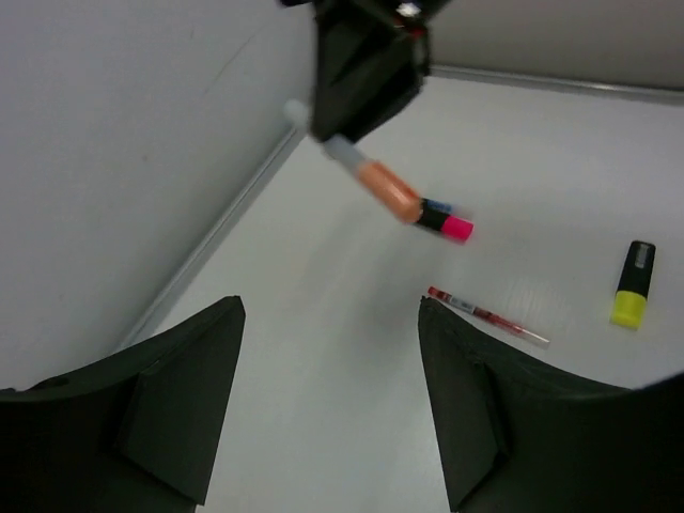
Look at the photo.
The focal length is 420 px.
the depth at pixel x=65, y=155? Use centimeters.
Approximately 47.4 centimeters.
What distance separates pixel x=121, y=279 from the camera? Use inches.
I'd estimate 22.8 inches.
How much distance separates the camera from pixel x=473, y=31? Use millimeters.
727 millimeters.
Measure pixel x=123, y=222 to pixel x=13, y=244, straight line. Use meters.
Looks like 0.127 meters.
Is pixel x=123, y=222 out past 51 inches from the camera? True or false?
False.
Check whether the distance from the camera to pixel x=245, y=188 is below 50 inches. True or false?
True.
